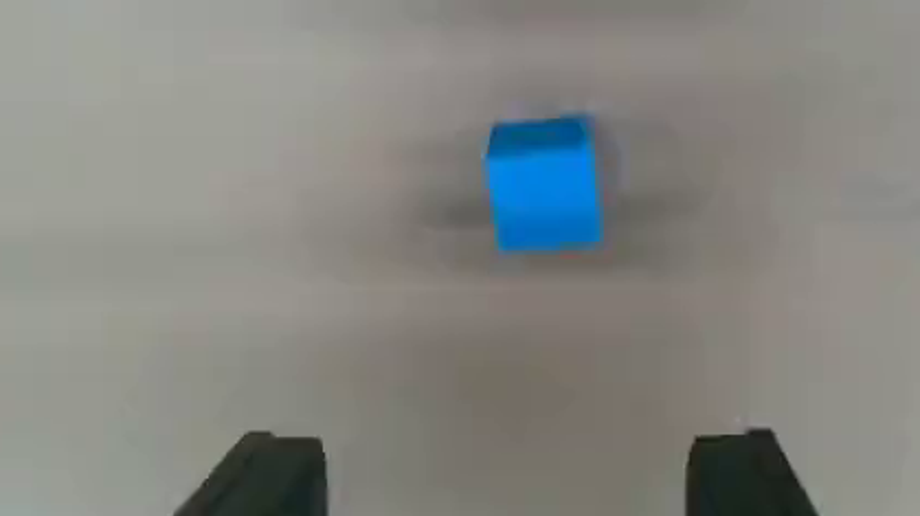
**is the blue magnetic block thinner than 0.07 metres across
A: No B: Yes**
B

